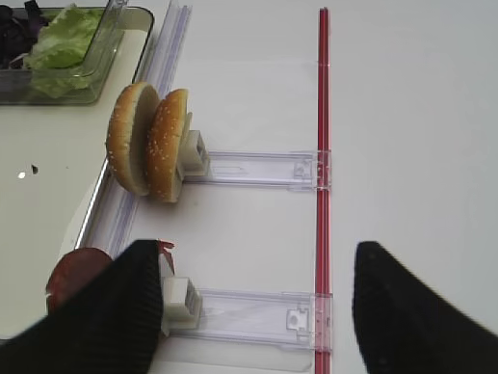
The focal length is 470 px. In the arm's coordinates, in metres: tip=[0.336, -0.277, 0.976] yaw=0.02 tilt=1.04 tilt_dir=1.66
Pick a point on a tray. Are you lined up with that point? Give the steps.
Tray: pixel (38, 155)
Where the gripper would land if lowered straight down: below the image
Offset right in the image: about -0.226 m
Offset up in the image: about 0.214 m
Image right, in the arm's axes = (cos(yaw), sin(yaw)) = (cos(0.02), sin(0.02)) = (1.000, 0.020)
Image up, in the arm's axes = (-sin(yaw), cos(yaw)) = (-0.020, 1.000)
Move = offset right * image right + offset up * image up = -0.226 * (1.000, 0.020) + 0.214 * (-0.020, 1.000) = (-0.230, 0.209) m
New position = tip + move = (0.336, -0.277) + (-0.230, 0.209) = (0.106, -0.068) m
Length of the move = sqrt((-0.230)^2 + 0.209^2) = 0.311 m
Lined up (within 0.02 m)? 0.311 >= 0.02, so no
